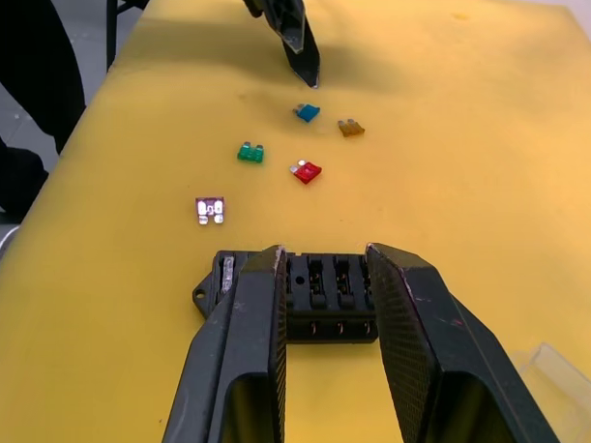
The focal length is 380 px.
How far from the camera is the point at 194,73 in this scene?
318 mm

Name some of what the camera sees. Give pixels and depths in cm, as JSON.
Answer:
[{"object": "fuse box", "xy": [327, 284], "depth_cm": 19.5}]

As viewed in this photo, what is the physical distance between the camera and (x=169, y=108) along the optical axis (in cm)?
29.1

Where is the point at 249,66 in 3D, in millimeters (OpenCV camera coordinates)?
(-41, -137, 335)

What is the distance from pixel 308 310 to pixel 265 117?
174 millimetres

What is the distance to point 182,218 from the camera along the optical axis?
236mm

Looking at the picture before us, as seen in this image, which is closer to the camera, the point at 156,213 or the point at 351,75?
the point at 156,213

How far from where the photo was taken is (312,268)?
200 millimetres

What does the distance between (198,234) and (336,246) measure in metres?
0.09

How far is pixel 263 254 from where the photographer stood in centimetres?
8.8

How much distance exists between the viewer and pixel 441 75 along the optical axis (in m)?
0.37

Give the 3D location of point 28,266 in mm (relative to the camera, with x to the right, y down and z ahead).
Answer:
(-145, 24, 202)

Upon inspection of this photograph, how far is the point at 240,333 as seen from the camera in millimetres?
65

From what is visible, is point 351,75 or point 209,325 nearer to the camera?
point 209,325

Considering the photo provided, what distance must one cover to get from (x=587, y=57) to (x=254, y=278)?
553 mm

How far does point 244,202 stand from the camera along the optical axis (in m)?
0.25

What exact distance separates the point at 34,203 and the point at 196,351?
0.716ft

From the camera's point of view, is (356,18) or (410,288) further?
(356,18)
